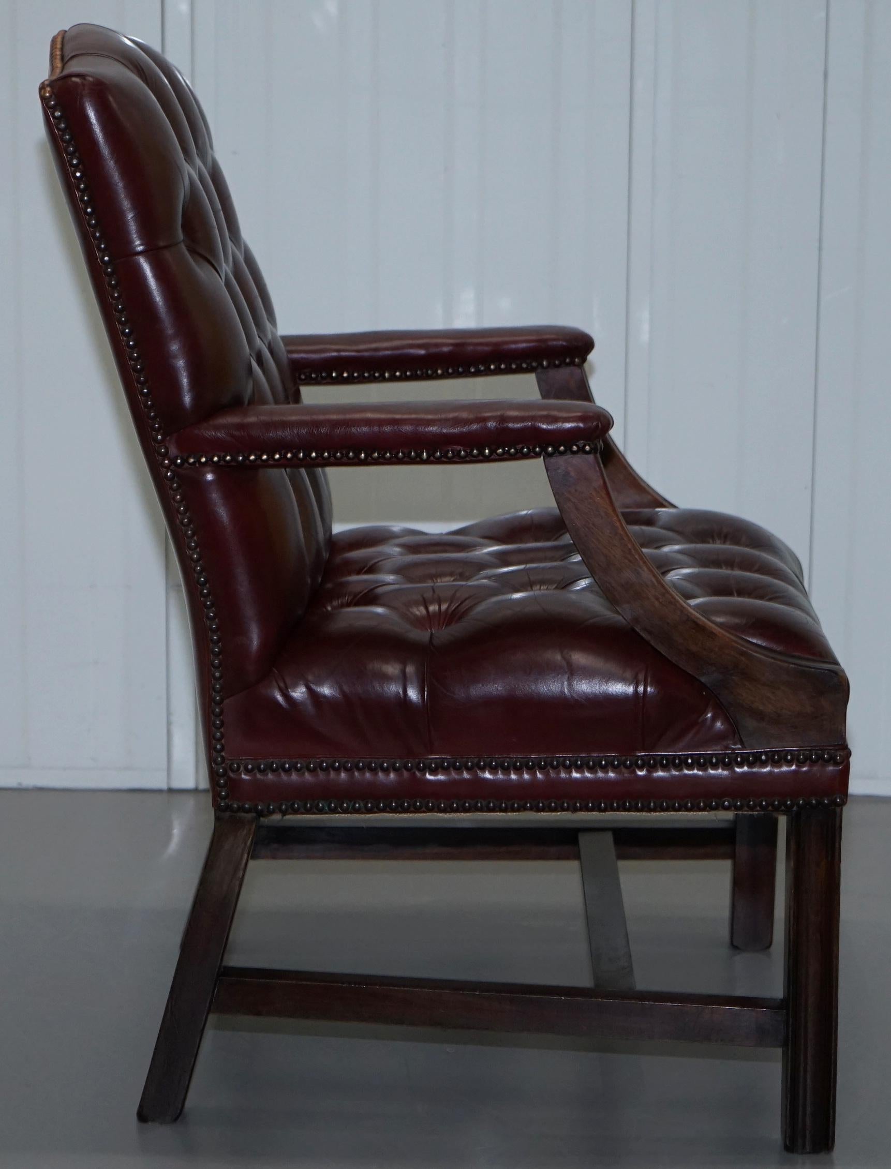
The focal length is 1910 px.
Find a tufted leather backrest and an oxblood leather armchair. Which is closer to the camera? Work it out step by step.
Tufted leather backrest: pixel (186, 338), depth ≈ 161.6 cm
Oxblood leather armchair: pixel (449, 622), depth ≈ 178.0 cm
Comparison: 161.6 < 178.0
Answer: tufted leather backrest
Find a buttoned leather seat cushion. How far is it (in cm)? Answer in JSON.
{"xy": [511, 644], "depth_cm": 165.0}
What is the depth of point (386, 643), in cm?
166.7
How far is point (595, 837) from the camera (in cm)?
198.4
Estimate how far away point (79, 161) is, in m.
1.563
